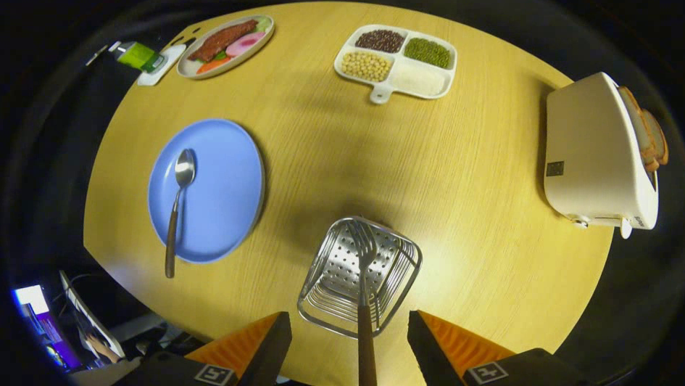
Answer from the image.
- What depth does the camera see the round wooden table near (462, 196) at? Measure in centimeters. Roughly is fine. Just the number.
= 26
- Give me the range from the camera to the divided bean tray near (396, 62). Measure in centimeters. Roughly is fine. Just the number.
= 28
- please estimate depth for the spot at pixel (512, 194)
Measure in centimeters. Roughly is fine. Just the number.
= 25
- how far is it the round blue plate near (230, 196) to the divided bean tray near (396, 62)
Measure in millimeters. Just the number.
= 301
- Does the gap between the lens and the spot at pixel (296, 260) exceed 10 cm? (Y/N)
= Y.
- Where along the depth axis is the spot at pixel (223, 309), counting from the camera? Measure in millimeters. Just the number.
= 266
